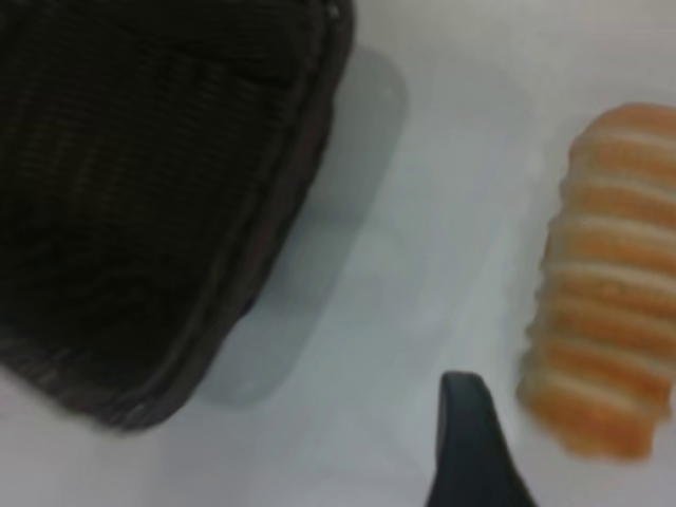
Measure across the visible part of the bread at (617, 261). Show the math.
Physical size ≈ 15.2 cm
Edge pixels: (583, 454), (646, 103)
Apparent size = sqrt((646 - 583)^2 + (454 - 103)^2) = 357 px
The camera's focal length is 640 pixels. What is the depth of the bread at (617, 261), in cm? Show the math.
Distance from the camera = focal length * physical size / apparent size = 640 * 15.2 / 357 = 27.2 cm
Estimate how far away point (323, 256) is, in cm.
34.1
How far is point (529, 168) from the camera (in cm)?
32.0
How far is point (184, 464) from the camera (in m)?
0.339
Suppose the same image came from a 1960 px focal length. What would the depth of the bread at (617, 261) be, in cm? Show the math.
Distance from the camera = focal length * physical size / apparent size = 1960 * 15.2 / 357 = 83.5 cm
